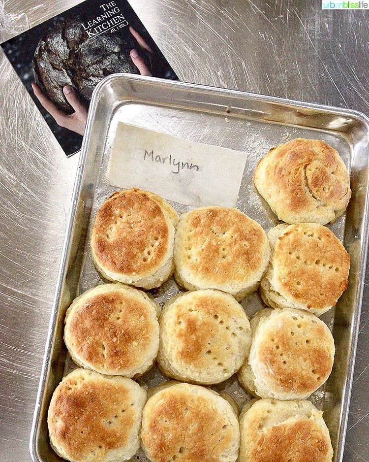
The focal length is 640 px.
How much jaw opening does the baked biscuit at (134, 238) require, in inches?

A gripper closing on the baked biscuit at (134, 238) needs an opening of about 3.2 inches.

